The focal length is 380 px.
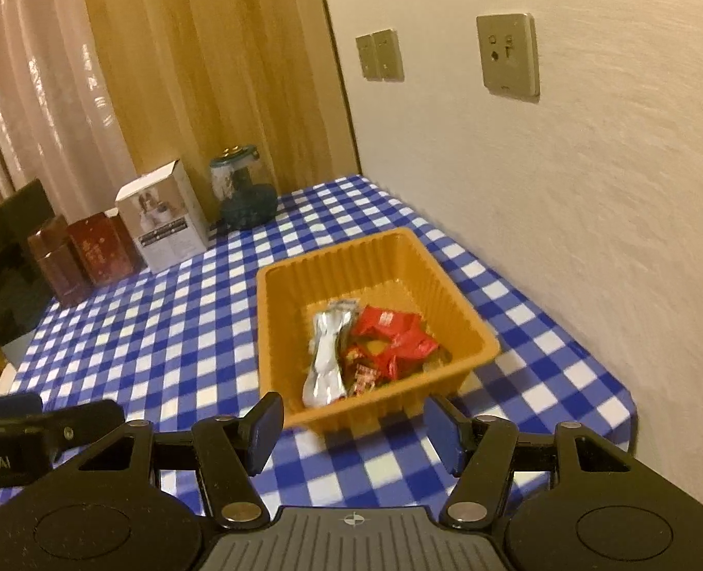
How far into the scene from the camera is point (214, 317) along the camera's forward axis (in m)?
0.558

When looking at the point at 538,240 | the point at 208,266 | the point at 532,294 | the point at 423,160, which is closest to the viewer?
the point at 538,240

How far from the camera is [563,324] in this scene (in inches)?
15.46

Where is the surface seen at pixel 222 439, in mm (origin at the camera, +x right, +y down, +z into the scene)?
(-30, 35, 81)

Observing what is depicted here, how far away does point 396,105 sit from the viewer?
61.2 centimetres

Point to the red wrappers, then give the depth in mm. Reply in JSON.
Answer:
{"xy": [393, 330], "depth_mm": 422}

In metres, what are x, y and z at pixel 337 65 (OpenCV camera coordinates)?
(-0.032, -0.503, 0.776)

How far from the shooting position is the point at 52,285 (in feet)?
2.194

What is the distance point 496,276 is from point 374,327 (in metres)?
0.187

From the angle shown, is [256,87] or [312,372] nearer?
[312,372]

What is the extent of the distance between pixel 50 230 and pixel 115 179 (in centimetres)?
99.3

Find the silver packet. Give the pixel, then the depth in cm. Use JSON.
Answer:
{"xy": [327, 358], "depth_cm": 38.9}

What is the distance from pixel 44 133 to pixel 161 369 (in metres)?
1.517

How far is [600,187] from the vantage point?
280mm

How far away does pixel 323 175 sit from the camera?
904 mm

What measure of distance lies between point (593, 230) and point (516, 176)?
4.65 inches

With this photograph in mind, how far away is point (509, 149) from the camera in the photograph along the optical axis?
0.385 metres

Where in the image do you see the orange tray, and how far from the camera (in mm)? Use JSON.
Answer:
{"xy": [380, 262], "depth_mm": 524}

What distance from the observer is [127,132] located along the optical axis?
68.9 centimetres

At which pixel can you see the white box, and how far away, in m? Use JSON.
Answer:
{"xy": [164, 215], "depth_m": 0.683}

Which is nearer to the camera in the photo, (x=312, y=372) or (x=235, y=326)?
(x=312, y=372)
